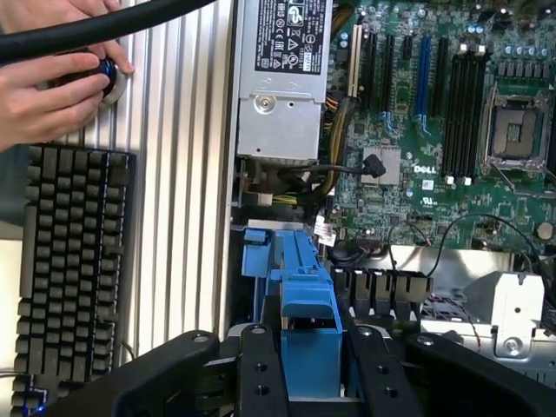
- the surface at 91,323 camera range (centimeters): 42
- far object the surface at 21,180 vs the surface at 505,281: surface at 21,180
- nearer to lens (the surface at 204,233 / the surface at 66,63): surface at 66,63
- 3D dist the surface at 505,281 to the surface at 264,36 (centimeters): 32
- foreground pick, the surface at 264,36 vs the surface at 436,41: surface at 264,36
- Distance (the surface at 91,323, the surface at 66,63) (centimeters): 30
